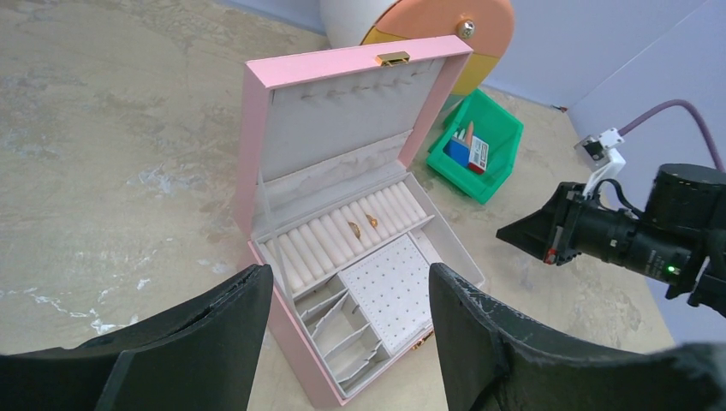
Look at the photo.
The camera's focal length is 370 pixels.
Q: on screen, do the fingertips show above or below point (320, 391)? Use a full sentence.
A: In the shot, the fingertips are above point (320, 391).
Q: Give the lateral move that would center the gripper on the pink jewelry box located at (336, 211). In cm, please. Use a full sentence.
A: To line the gripper up with the pink jewelry box, it needs to move 2.8 centimetres to the left.
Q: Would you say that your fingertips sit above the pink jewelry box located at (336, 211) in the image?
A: No.
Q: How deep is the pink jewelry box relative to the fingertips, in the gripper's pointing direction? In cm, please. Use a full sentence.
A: Only counting the approach direction, the pink jewelry box is forward of the fingertip plane by 19.6 centimetres.
